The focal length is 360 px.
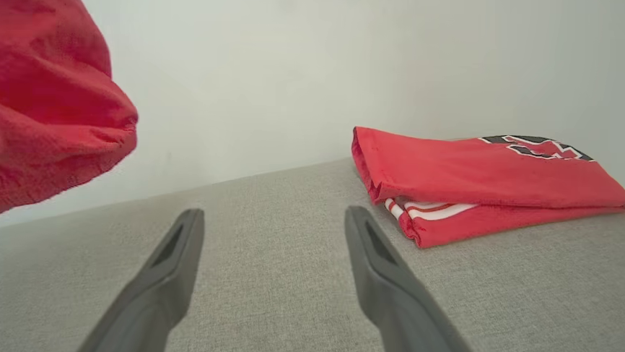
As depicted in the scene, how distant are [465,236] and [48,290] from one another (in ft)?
1.082

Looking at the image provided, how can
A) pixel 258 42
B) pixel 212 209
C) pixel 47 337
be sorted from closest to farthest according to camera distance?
pixel 47 337 → pixel 212 209 → pixel 258 42

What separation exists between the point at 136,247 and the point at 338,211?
18.9 centimetres

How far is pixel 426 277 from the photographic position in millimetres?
244

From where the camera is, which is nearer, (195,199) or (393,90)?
(195,199)

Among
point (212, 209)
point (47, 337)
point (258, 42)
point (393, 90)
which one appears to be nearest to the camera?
point (47, 337)

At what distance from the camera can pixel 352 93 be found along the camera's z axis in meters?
0.600

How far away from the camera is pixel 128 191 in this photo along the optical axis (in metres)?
0.599

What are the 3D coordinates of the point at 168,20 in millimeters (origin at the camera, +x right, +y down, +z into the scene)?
(-208, -224, 519)

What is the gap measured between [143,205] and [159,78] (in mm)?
238

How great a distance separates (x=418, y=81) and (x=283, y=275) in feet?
1.504

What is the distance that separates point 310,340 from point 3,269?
29.6 cm

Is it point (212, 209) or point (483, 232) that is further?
point (212, 209)

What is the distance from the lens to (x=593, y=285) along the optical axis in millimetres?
226

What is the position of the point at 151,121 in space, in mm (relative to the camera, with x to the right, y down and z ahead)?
(-259, -88, 565)

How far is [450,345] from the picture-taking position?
0.211 feet

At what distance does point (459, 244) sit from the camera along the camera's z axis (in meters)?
0.272

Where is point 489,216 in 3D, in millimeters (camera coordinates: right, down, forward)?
(136, 31, 280)

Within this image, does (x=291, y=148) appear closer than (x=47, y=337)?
No

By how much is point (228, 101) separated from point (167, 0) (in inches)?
6.31

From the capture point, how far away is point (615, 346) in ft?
0.615

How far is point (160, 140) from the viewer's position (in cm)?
57.8

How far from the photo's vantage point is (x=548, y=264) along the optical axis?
0.246 metres
